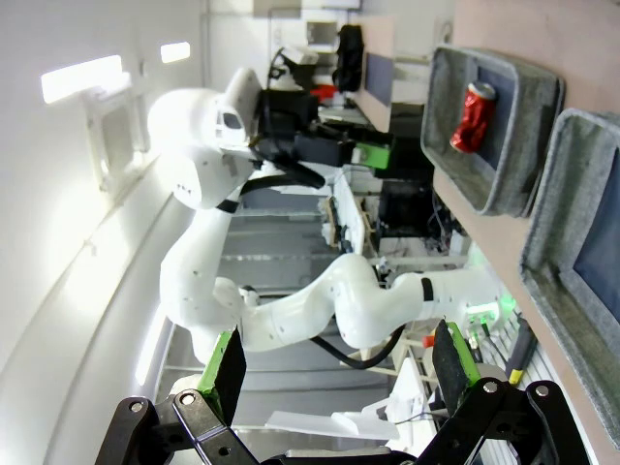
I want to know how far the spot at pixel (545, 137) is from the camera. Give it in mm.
388 millimeters.
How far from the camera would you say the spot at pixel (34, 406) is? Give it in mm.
1329 millimeters.
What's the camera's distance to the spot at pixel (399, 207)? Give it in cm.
276.5 centimeters.
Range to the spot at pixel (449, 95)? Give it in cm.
62.0 centimeters.
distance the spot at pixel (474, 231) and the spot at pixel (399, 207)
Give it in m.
2.175 meters.
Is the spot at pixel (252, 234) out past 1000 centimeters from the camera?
No.
